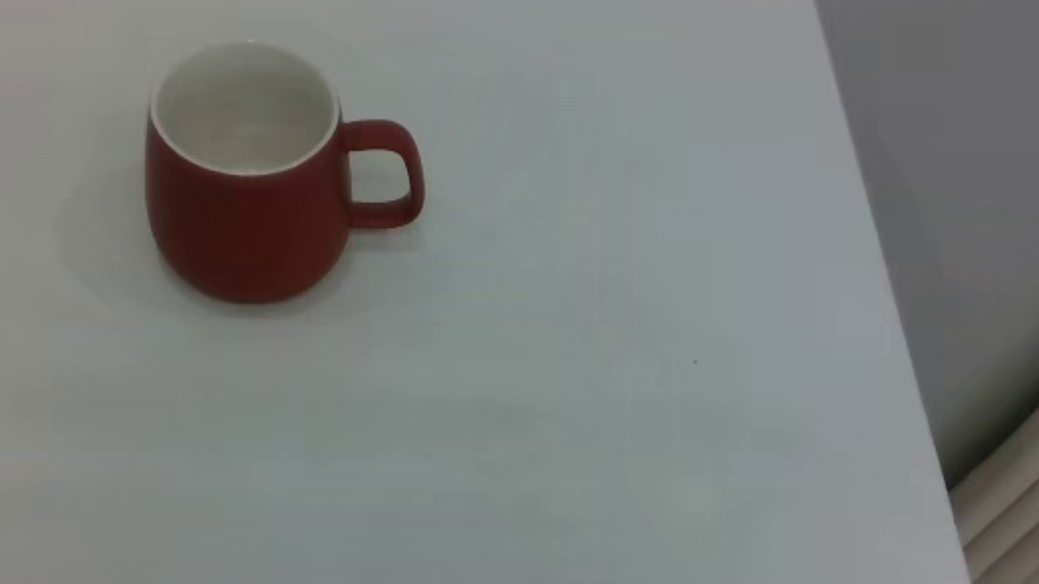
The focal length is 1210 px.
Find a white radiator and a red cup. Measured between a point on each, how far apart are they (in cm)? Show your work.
White radiator: pixel (1020, 541), depth ≈ 111.8 cm
Red cup: pixel (251, 183), depth ≈ 48.5 cm
Difference across the image ≈ 64.8 cm
Depth difference = 111.8 − 48.5 = 63.3 cm
Straight-line distance = √(difference across the image² + depth difference²) = √(64.8² + 63.3²) = 90.6 cm
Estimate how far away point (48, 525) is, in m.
0.488
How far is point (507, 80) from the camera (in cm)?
63.7
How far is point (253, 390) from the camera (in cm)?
52.8
